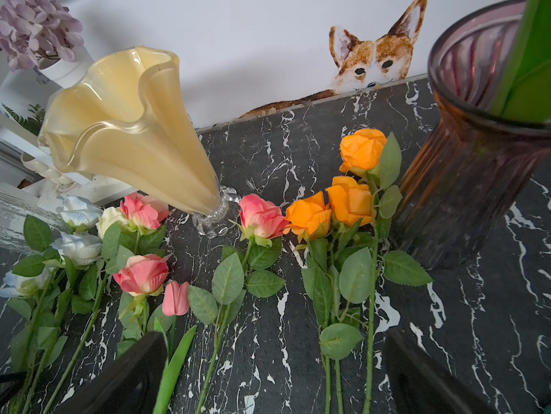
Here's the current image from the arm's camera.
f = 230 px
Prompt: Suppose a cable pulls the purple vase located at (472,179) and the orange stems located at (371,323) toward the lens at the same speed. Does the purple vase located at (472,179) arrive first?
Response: yes

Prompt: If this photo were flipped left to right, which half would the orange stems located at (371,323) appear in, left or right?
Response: left

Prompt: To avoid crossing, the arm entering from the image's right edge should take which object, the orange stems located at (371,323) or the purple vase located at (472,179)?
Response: the purple vase

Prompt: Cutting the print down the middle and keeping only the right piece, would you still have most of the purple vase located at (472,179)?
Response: yes

